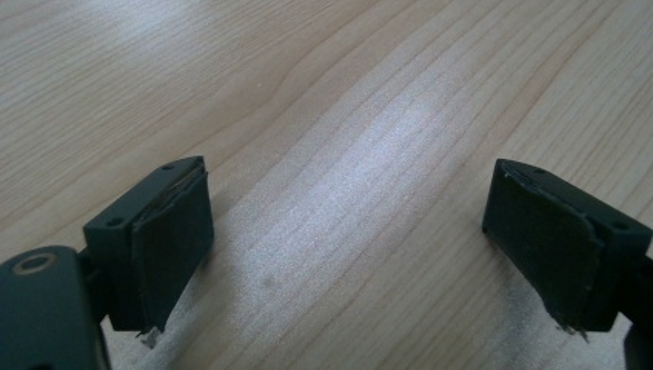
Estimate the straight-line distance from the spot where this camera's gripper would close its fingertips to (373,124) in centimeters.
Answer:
2.5

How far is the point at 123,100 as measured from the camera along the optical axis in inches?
4.71

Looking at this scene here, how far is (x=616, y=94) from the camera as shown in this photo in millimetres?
126

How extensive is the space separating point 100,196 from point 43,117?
0.131ft

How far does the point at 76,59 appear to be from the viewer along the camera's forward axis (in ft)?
0.416

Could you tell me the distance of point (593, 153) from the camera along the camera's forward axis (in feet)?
0.379

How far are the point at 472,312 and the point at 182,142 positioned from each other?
105 millimetres

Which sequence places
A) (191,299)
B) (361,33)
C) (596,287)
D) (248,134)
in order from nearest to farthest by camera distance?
(596,287), (191,299), (248,134), (361,33)

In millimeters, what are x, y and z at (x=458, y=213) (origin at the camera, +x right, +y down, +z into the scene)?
(42, 9, 106)

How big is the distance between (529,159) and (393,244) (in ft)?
0.188

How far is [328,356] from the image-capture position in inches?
3.50

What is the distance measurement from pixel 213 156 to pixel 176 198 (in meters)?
0.040

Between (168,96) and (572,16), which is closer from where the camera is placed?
(168,96)

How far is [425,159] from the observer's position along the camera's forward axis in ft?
0.371

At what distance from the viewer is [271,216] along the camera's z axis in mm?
104

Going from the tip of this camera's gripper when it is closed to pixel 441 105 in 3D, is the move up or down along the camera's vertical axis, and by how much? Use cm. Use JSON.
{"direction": "up", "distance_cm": 3.1}

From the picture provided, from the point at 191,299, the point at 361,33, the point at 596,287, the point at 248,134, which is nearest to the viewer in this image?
the point at 596,287

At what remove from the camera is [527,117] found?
4.76 inches

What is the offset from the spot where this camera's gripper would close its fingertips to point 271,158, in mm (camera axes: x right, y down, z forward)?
(-28, -11, 0)

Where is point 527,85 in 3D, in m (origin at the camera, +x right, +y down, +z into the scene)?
(0.077, -0.038, 0.127)

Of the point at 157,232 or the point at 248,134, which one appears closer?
the point at 157,232

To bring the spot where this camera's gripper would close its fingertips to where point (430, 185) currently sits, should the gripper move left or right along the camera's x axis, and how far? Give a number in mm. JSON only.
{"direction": "right", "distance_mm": 24}

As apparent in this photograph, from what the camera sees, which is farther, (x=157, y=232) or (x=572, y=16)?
(x=572, y=16)

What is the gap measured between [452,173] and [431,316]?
46mm

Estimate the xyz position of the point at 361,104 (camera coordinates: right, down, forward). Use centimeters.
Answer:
(1.2, -2.9, 12.1)

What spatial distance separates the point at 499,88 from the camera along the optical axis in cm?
12.6

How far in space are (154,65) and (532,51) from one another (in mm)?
148
